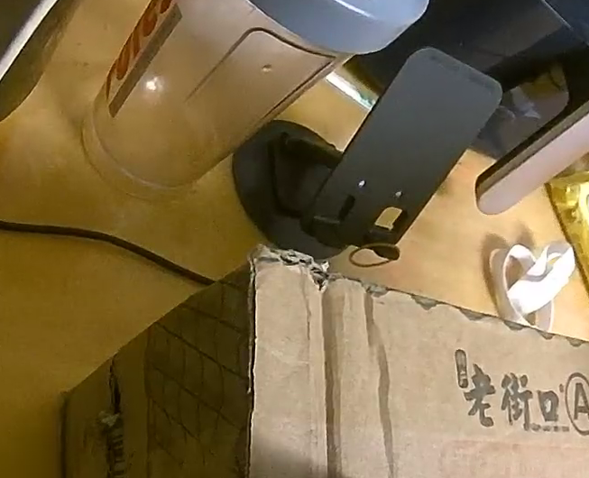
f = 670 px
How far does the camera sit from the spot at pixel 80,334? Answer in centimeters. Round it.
29 cm
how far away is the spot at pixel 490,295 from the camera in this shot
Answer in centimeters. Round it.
49 cm
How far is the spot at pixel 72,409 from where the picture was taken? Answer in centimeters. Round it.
25 cm
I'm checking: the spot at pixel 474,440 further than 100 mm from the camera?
yes
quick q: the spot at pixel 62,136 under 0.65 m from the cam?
yes
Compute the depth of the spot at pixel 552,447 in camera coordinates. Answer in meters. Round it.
0.20 m
